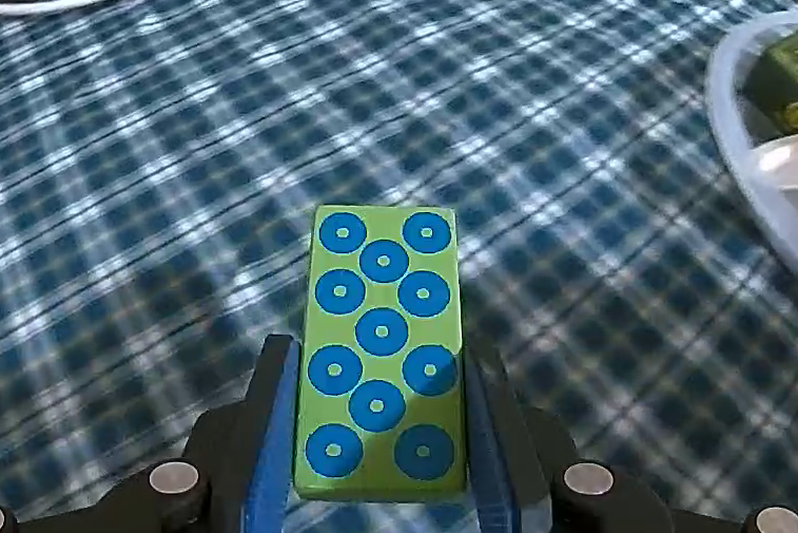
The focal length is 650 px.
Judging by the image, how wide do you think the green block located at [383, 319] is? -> 28mm
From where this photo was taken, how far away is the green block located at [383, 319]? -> 120mm
